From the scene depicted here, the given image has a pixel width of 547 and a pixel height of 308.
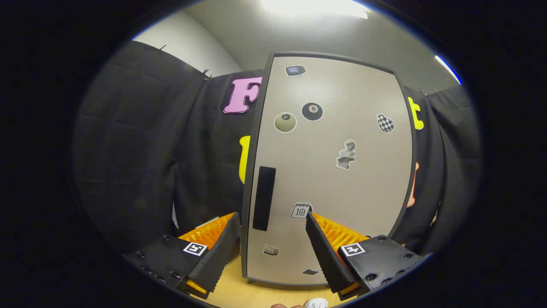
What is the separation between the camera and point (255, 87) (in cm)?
79.1

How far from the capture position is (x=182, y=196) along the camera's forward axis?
2.548ft

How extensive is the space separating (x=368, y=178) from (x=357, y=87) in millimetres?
235

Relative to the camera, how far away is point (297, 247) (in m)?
0.260

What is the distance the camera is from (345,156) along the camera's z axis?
24.3 centimetres

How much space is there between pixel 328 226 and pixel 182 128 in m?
1.054

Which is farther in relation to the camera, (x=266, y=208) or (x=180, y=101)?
(x=180, y=101)

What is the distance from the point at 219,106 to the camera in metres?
0.820

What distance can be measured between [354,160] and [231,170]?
25.24 inches

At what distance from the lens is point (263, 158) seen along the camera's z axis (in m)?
0.272

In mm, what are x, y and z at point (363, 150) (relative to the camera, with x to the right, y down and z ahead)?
(169, -20, 236)

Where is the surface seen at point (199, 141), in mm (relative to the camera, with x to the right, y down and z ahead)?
(-497, -134, 798)

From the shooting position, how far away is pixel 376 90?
0.762 ft

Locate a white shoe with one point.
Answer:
[316,303]

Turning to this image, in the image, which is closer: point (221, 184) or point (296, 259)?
point (296, 259)

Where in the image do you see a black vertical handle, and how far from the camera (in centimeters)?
[263, 198], 25.2 centimeters

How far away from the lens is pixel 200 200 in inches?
29.66

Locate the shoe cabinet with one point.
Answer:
(333,171)

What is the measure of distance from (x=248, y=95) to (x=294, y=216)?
0.827m
